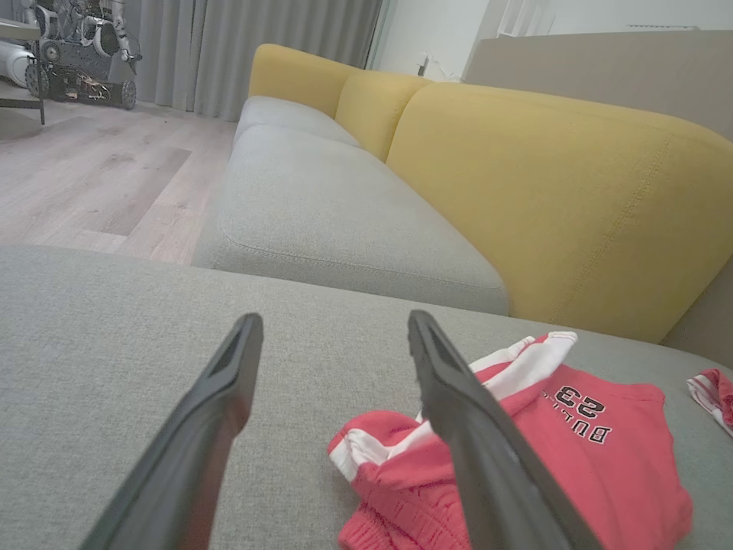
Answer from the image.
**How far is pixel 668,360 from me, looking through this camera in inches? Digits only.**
21.1

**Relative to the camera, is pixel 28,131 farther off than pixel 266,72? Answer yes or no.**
No

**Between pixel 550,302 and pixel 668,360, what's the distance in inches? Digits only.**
7.9

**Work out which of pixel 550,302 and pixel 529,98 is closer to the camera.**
pixel 550,302

